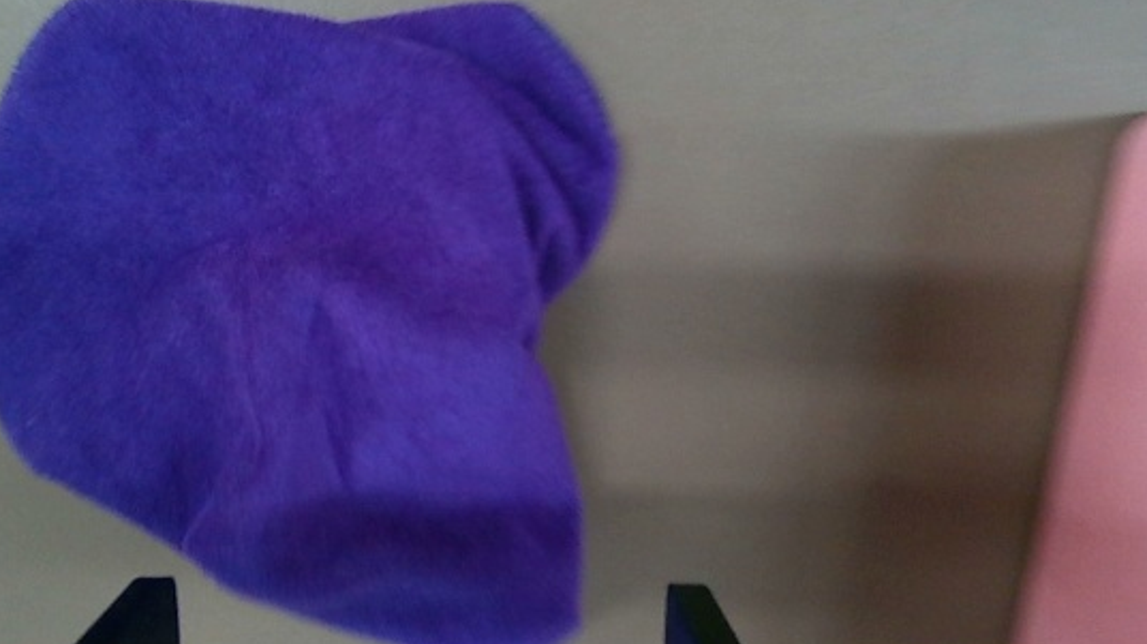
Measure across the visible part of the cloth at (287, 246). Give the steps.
Real span ~ 15.5 cm
Endpoints: (258, 599), (307, 19)
Apparent span = sqrt((307 - 258)**2 + (599 - 19)**2) = 582 px
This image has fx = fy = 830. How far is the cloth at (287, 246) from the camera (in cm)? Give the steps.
Depth = focal length * real span / apparent span = 830 * 15.5 / 582 = 22.1 cm
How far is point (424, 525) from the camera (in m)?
0.218
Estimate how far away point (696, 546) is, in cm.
25.8
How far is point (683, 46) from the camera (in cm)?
23.0
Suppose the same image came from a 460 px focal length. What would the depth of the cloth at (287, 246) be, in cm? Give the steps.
Depth = focal length * real span / apparent span = 460 * 15.5 / 582 = 12.3 cm
